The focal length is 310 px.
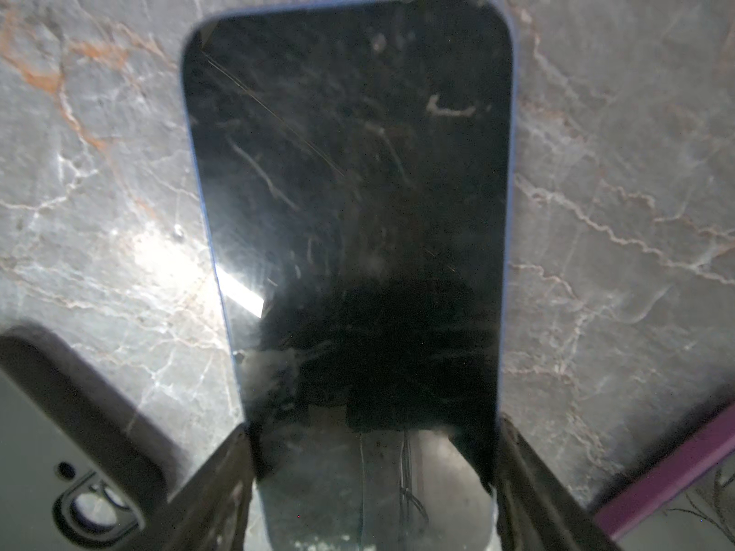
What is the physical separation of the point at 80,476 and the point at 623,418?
6.70 inches

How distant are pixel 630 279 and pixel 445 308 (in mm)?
52

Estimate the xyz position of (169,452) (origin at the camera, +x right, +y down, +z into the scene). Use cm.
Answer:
(-6.4, 5.3, 10.3)

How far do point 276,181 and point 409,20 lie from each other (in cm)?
4.4

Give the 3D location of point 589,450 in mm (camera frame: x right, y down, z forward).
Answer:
(70, 52, 99)

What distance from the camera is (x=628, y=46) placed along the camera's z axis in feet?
0.229

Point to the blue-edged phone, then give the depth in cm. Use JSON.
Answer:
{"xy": [348, 215], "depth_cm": 7.5}

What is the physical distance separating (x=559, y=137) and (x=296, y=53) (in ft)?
0.213

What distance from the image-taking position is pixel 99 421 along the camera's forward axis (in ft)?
0.316

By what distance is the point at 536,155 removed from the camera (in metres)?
0.077

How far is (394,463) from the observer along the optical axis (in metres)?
0.092

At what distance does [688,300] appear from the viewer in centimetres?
8.6

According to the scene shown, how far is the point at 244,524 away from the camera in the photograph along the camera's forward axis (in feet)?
0.303

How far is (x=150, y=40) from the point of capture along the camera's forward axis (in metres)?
0.072

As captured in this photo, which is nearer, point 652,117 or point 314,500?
point 652,117

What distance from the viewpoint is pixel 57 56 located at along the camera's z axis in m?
0.073
